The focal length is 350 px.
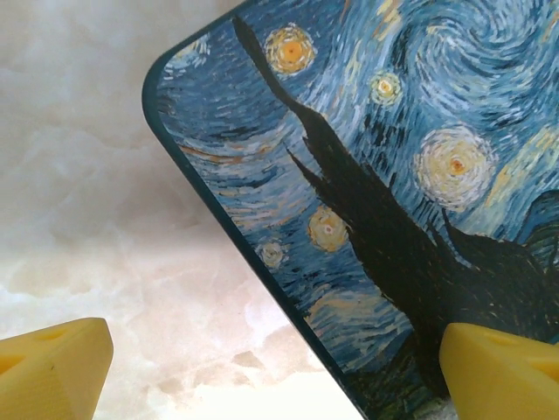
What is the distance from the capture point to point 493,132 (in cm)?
9.5

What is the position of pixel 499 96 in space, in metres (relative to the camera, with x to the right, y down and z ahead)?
(0.063, -0.032, 0.095)

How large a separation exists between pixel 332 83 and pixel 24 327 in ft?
0.534

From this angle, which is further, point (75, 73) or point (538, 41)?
point (75, 73)

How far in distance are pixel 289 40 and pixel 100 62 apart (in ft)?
0.355

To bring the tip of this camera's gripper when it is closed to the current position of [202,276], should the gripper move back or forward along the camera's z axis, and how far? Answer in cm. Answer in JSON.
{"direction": "forward", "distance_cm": 6.6}

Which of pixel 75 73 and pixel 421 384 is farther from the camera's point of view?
pixel 75 73

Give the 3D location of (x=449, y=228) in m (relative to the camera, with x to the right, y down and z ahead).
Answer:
(0.048, 0.004, 0.094)

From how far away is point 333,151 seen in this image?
0.295ft

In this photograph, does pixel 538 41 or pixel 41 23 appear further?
pixel 41 23

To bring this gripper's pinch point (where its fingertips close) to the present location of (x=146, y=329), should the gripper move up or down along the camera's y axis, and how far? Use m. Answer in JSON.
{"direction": "down", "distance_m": 0.019}

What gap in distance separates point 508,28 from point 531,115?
0.025 metres

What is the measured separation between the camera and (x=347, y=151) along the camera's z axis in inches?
3.56

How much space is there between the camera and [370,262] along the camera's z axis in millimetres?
92

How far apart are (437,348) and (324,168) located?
58 mm

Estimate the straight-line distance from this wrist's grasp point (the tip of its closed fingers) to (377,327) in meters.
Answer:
0.027

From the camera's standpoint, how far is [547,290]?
3.82 inches

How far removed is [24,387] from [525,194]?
0.128 metres

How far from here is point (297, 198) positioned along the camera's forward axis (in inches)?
3.51

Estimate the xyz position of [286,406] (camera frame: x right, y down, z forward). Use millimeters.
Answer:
(6, 93, 165)

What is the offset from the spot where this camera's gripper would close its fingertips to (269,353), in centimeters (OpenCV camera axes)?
(-0.3, 3.3, 7.0)

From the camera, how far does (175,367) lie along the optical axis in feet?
0.520

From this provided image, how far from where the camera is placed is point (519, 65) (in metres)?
0.095

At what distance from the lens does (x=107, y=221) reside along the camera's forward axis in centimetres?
15.4

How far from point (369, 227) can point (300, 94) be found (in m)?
0.039
